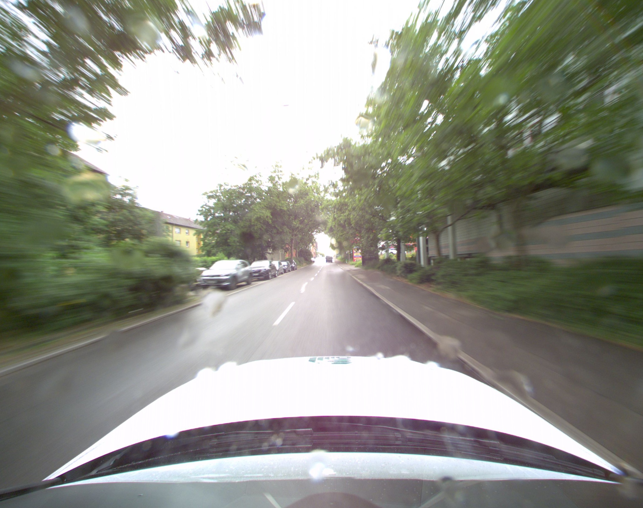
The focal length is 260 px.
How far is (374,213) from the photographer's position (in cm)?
2254

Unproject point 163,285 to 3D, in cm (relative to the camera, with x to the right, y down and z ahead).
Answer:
(-543, 109, 902)

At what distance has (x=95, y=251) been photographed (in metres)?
7.82

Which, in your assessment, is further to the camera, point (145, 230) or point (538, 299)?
point (145, 230)

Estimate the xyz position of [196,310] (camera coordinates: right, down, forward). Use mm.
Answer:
(-3924, 1765, 8201)

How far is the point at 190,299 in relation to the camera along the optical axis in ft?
32.9

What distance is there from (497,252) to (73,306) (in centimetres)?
1811

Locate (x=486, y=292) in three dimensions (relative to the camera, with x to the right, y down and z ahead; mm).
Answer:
(4384, 995, 6759)

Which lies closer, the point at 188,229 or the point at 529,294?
the point at 529,294

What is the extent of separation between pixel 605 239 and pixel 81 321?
16773 millimetres

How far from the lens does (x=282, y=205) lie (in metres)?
37.7

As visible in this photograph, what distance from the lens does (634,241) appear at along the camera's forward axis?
826 cm

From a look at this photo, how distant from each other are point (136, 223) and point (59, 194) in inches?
984

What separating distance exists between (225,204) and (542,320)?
3750 centimetres

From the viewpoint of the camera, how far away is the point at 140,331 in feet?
19.6

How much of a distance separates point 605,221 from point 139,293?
1681cm

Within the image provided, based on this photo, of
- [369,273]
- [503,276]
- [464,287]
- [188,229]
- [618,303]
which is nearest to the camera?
[618,303]

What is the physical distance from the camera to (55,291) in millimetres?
5168

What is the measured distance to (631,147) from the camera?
309cm

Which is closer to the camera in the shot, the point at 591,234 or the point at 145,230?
the point at 591,234

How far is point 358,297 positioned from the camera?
33.2 feet

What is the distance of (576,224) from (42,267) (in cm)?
1669

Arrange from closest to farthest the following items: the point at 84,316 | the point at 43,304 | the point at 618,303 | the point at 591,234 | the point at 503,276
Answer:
the point at 618,303
the point at 43,304
the point at 84,316
the point at 503,276
the point at 591,234
